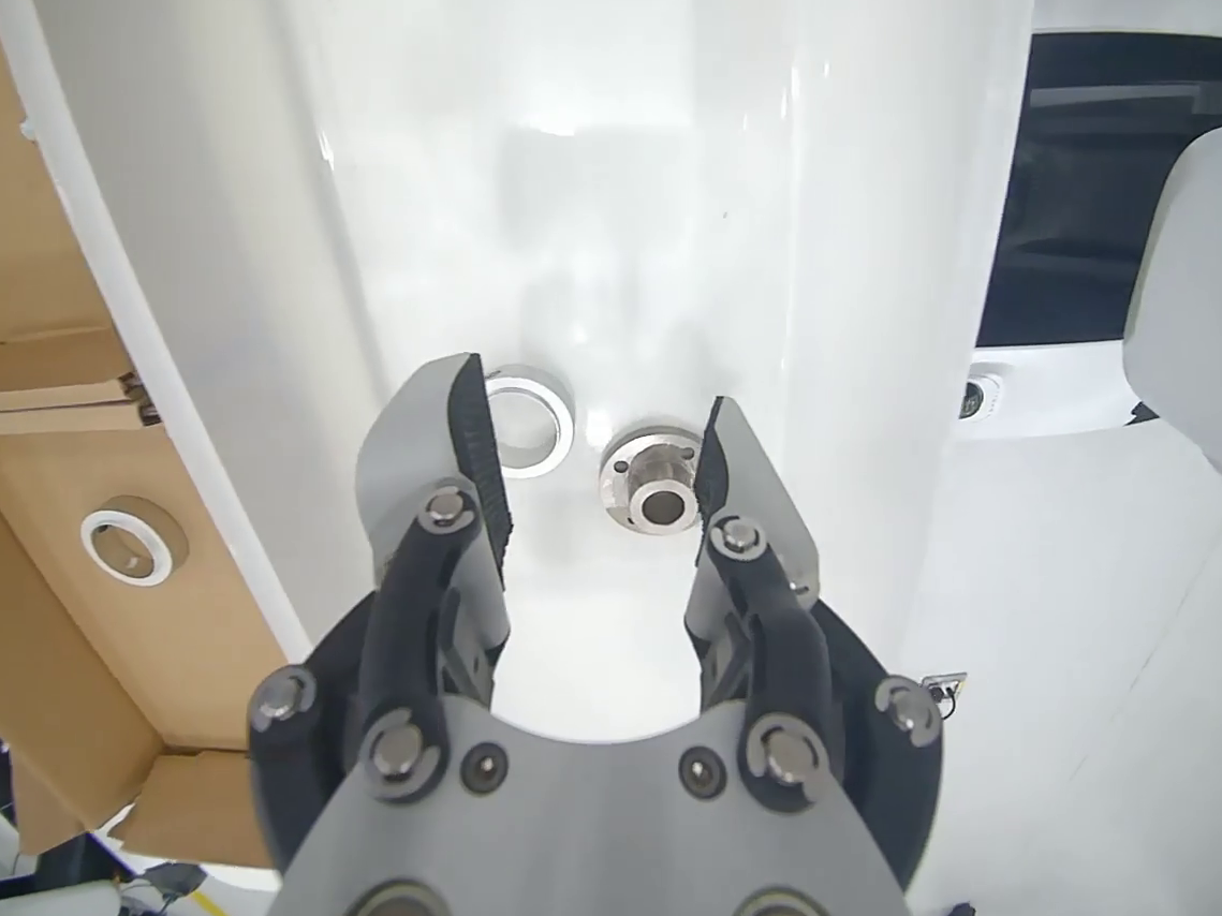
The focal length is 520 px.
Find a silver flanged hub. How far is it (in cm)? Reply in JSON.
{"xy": [649, 469], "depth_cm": 22.4}
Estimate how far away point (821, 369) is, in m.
0.217
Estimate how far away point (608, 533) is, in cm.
25.7
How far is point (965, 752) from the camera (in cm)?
143.7
